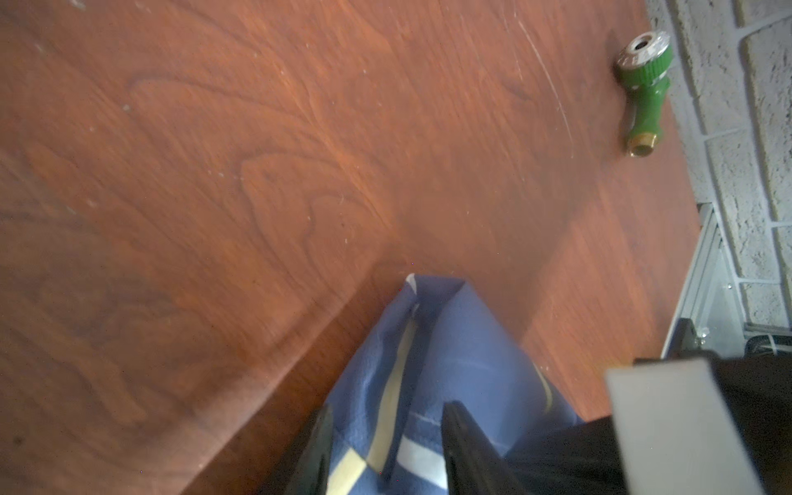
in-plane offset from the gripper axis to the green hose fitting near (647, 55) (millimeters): 240 to the right, 124 up
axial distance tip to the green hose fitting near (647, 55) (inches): 9.7
